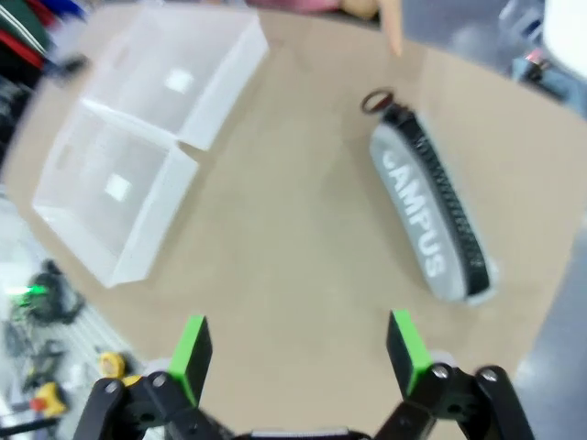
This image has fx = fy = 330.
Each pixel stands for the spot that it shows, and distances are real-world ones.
The Euclidean distance from the spot at pixel (217,358) to the spot at pixel (395,340) measures 35.0 centimetres.
The Euclidean distance from the spot at pixel (278,424) to the spot at pixel (34,390) measures 81.2 centimetres.
The Euclidean distance from the spot at pixel (147,296) to the spot at pixel (64,350) measures 49.1 centimetres.
The photo places the spot at pixel (395,340) at a depth of 12.2 centimetres.
From where the picture was taken, the spot at pixel (34,390) is about 66.1 centimetres away.
